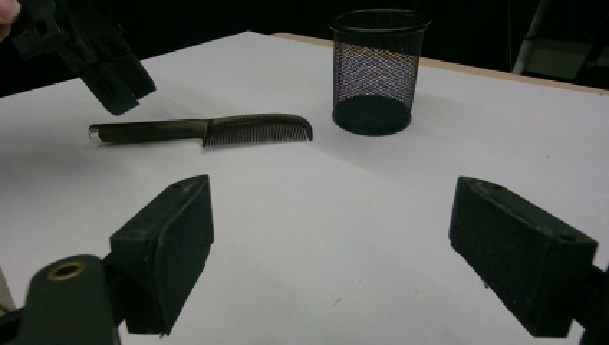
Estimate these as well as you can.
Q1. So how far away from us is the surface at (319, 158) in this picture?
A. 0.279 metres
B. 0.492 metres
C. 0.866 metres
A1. A

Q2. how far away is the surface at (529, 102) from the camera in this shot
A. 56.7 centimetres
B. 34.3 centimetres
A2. B

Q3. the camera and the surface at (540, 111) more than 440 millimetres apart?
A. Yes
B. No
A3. B

